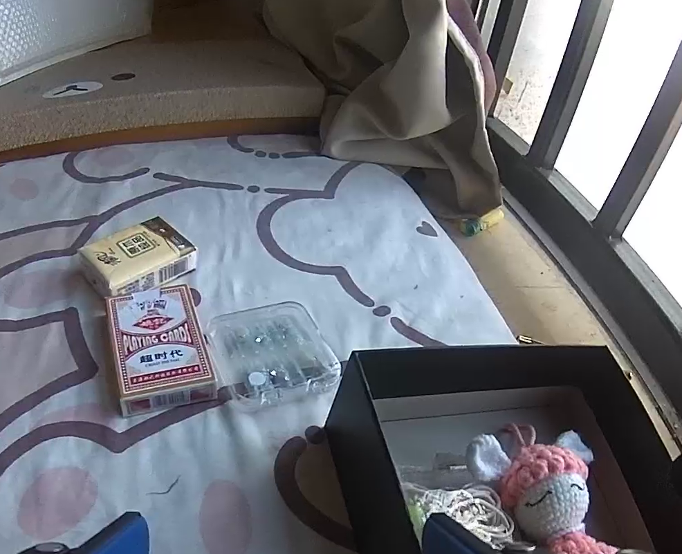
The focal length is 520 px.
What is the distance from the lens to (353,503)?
0.836ft

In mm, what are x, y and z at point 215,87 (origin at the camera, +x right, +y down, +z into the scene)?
(-129, -214, 531)

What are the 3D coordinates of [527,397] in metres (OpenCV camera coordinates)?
(0.132, 0.078, 0.337)

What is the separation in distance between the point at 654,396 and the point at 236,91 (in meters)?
0.54

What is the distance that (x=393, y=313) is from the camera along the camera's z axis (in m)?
0.39

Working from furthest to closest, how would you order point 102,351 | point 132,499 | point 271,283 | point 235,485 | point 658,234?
point 658,234 > point 271,283 > point 102,351 > point 235,485 > point 132,499

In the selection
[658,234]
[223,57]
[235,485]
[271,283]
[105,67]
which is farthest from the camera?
[223,57]

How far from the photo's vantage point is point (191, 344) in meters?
0.31

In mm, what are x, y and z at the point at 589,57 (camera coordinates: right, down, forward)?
(259, -243, 462)

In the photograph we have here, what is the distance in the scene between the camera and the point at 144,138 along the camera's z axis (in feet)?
1.75

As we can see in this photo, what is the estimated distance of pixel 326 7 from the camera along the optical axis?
633mm

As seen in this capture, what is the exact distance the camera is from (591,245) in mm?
478

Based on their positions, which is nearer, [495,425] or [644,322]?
[495,425]

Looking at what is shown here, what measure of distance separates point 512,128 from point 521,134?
0.050 feet

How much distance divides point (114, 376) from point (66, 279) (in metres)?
0.11

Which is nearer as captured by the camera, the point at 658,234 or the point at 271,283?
the point at 271,283

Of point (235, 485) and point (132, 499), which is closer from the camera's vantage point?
point (132, 499)

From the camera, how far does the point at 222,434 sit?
0.929 ft

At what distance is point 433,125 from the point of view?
1.807 feet

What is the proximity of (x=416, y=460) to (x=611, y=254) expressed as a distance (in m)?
0.30

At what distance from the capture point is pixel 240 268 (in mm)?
399

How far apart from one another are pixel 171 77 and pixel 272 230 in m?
0.26

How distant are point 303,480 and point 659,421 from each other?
38.8 cm
